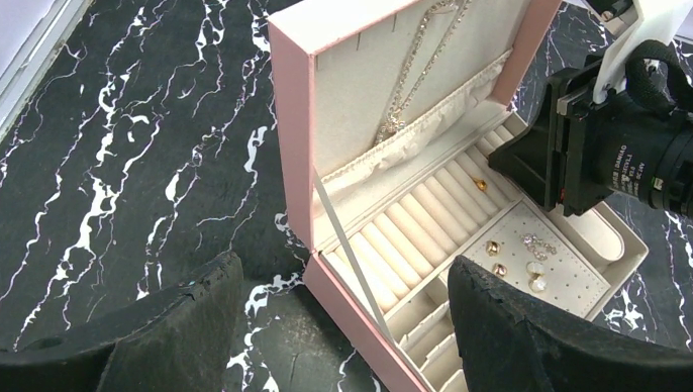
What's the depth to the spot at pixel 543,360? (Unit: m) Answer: I'd say 0.075 meters.
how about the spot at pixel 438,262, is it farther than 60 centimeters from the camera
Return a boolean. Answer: False
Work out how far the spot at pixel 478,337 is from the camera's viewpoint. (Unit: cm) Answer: Somewhere near 11.2 centimeters.
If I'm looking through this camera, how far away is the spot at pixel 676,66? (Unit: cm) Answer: 23.6 centimeters or so.
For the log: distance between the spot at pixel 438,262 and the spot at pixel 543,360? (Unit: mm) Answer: Roughly 259 millimeters in a straight line.
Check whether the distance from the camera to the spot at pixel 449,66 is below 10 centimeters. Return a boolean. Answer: False
